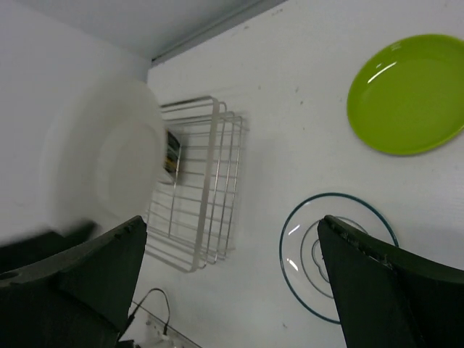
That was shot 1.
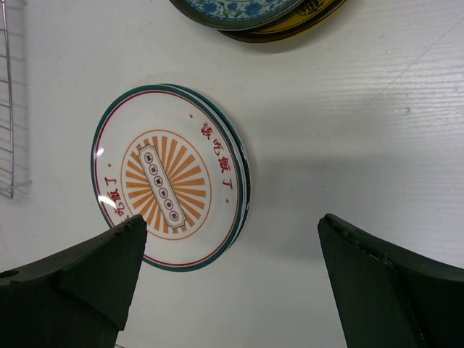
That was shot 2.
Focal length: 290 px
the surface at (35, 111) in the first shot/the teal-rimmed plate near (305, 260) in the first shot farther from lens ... The surface at (35, 111) in the first shot
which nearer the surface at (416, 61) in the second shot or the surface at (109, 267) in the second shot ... The surface at (109, 267) in the second shot
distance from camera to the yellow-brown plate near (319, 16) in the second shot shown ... 7in
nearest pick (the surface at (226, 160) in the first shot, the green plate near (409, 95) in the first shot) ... The green plate near (409, 95) in the first shot
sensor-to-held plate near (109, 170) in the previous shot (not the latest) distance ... 11in
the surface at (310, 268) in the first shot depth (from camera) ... 17in
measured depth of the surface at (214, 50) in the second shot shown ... 10in
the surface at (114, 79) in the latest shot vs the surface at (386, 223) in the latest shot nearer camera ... The surface at (386, 223) in the latest shot
